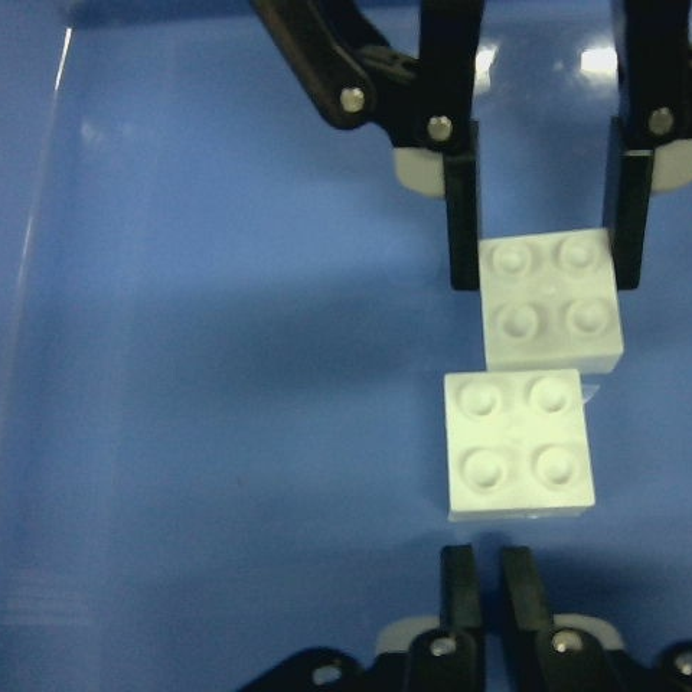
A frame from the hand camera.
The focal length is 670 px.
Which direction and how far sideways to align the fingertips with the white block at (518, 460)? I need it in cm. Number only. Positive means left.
-0.5
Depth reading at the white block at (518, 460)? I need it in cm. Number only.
14.5
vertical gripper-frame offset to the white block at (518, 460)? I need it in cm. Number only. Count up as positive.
3.5
